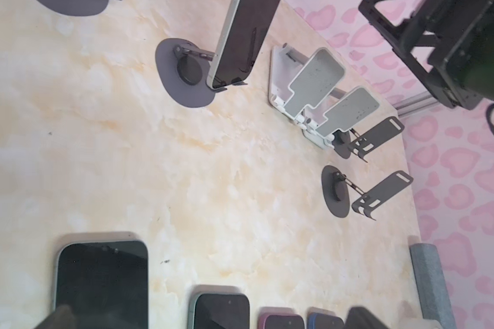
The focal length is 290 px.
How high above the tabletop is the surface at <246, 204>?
It's 0.0 cm up.
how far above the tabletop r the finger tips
The tips are 16.2 cm up.
